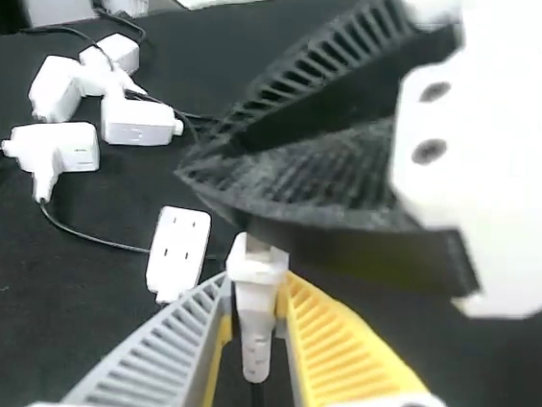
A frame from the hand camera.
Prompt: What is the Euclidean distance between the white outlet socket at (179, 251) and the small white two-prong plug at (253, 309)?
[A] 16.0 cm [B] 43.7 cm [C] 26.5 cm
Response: A

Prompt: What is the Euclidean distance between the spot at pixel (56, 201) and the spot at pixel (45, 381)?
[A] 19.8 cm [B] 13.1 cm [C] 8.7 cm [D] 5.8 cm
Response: B

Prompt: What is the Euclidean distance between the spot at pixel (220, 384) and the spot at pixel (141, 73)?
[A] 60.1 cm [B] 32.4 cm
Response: B

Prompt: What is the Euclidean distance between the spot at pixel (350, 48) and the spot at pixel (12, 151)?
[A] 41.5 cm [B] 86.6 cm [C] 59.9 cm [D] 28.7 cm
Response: D

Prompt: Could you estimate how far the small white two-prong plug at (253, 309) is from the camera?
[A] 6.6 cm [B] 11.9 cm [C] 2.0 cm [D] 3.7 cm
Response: B

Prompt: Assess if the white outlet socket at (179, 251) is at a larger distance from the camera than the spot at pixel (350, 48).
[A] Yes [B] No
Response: A

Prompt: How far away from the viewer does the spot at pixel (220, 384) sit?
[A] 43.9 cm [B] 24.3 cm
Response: B

